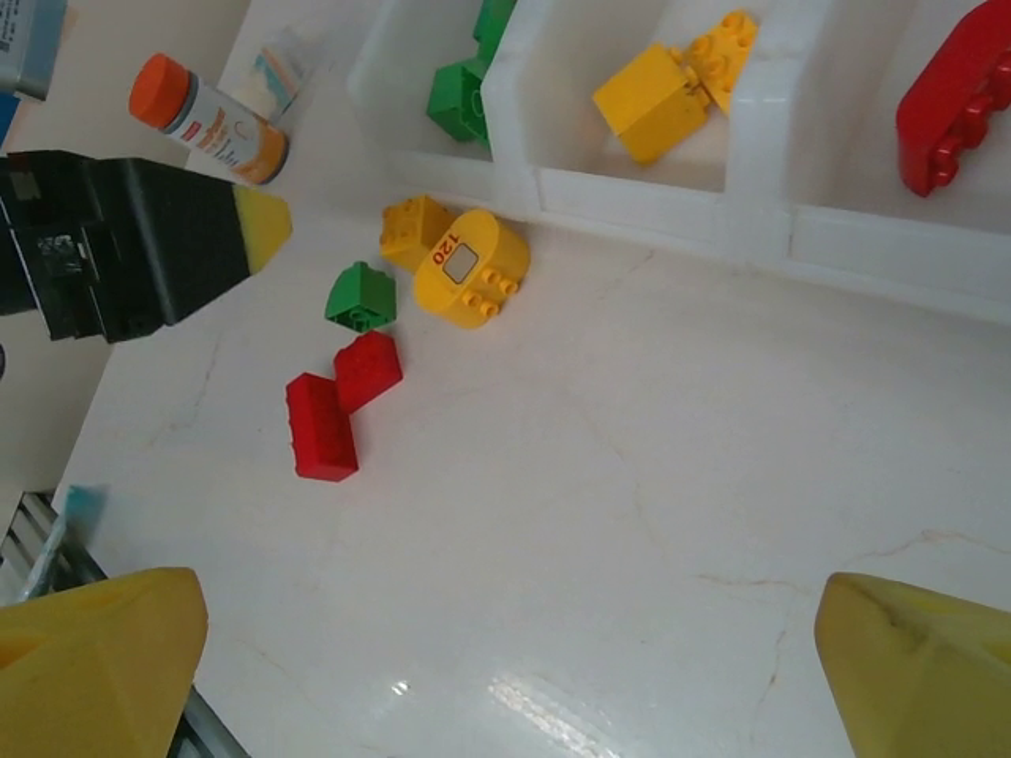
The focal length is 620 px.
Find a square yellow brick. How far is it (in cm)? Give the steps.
Location: (651, 103)
Opposite edges: (628, 67), (681, 139)
Size in pixels = √((681 − 628)² + (139 − 67)²) = 89 px
Real size ≈ 4.2 cm
Distance from the camera = focal length × real size / size in pixels = 620 × 4.2 / 89 = 29.3 cm
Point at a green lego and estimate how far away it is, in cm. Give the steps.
Location: (364, 296)
Opposite edges: (333, 286), (396, 312)
Size in pixels = √((396 − 333)² + (312 − 286)²) = 68 px
Real size ≈ 4.1 cm
Distance from the camera = focal length × real size / size in pixels = 620 × 4.1 / 68 = 37.4 cm
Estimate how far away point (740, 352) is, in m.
0.265
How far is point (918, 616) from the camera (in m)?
0.075
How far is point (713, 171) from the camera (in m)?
0.290
